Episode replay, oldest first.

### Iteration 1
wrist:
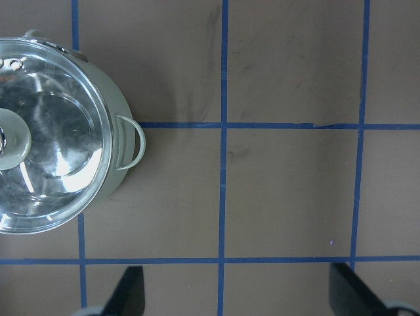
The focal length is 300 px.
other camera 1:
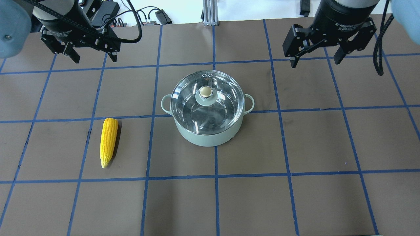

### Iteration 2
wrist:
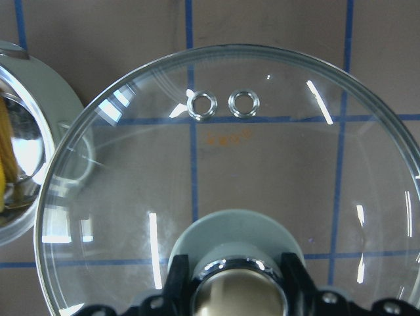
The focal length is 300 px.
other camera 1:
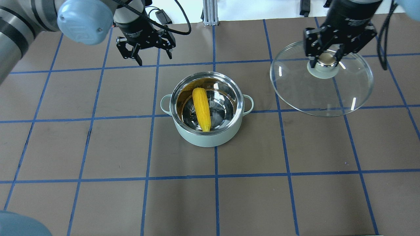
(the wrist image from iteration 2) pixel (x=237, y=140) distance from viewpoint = 44.5 cm
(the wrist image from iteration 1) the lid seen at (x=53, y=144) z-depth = 39.4 cm
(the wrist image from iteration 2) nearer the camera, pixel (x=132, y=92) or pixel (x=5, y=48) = Pixel (x=132, y=92)
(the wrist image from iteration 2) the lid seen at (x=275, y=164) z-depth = 46.4 cm
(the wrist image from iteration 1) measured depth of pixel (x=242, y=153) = 51.9 cm
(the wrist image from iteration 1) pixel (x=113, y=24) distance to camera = 48.8 cm
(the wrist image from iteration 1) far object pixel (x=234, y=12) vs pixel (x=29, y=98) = Pixel (x=234, y=12)
